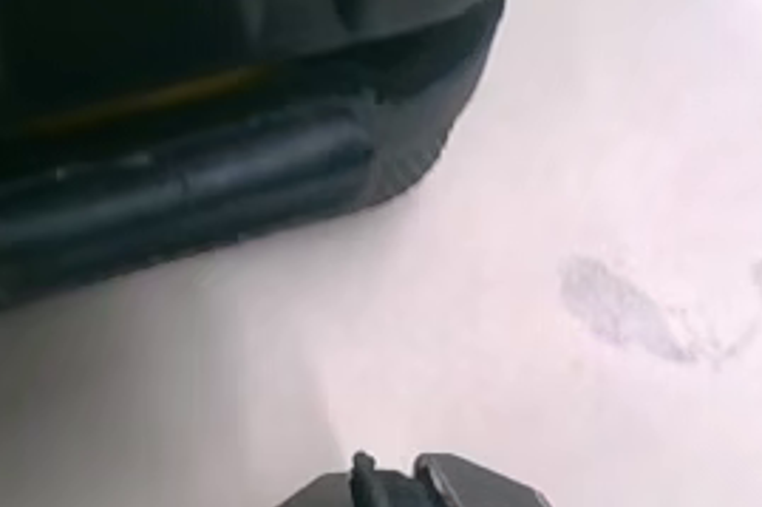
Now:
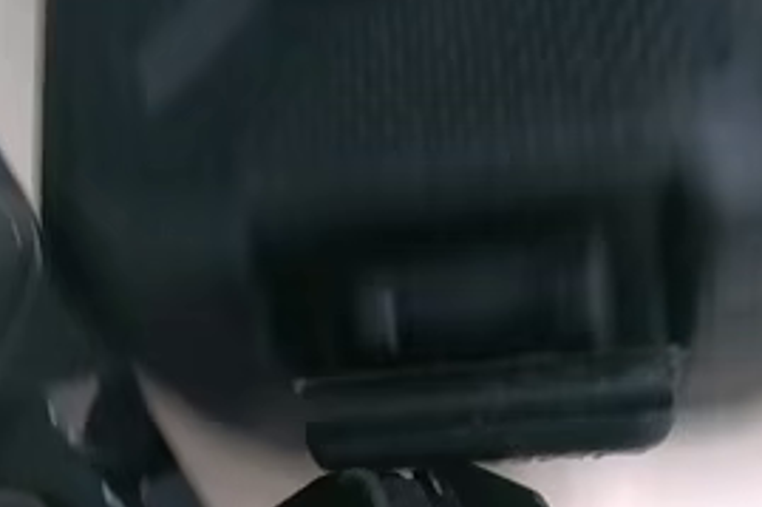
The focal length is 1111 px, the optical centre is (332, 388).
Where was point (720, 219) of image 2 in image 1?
moved
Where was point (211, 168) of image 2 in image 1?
moved
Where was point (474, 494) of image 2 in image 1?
on the gripper
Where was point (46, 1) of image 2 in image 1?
out of view
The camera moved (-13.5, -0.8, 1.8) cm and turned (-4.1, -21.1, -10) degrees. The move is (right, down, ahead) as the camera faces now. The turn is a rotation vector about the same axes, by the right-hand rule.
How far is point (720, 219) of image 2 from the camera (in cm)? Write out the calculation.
In image 1: it moved, so can't triangulate
Depth ≈ 8.7 cm
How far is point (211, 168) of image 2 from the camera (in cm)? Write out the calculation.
In image 1: it moved, so can't triangulate
Depth ≈ 8.9 cm
